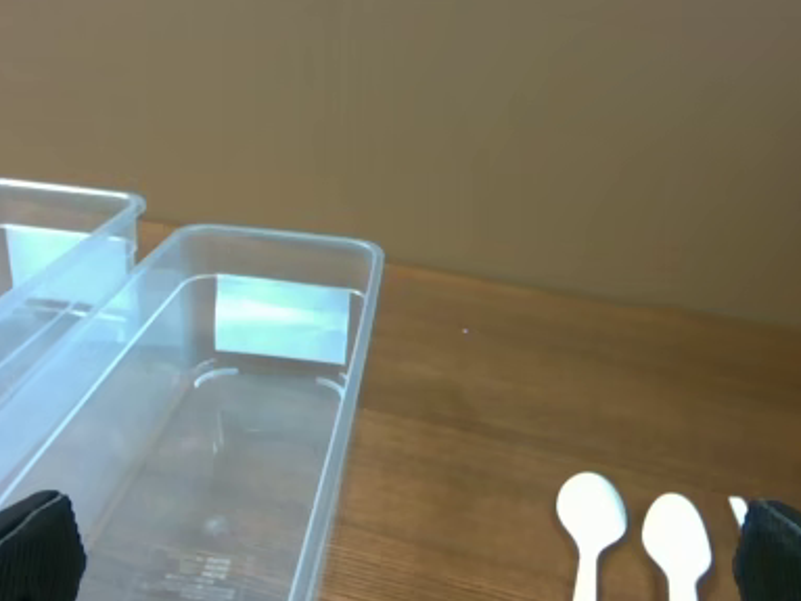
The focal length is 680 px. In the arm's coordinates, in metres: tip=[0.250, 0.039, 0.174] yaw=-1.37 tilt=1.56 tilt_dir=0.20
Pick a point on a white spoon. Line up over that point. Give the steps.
White spoon: at (676, 543)
Spot straight below the gripper: below the picture
Offset right in the picture ≈ 0.153 m
Offset up in the picture ≈ 0.183 m
Picture right, in the arm's axes = (cos(yaw), sin(yaw)) = (cos(-1.37), sin(-1.37)) = (0.199, -0.980)
Picture up, in the arm's axes = (-sin(yaw), cos(yaw)) = (0.980, 0.199)
Move = offset right × picture right + offset up × picture up = 0.153 × (0.199, -0.980) + 0.183 × (0.980, 0.199) = (0.210, -0.114) m
New position = tip + move = (0.250, 0.039) + (0.210, -0.114) = (0.460, -0.075) m
Length of the move = √(0.210² + (-0.114)²) = 0.239 m
Lined up before moving (within 0.02 m)? 0.239 ≥ 0.02, so no
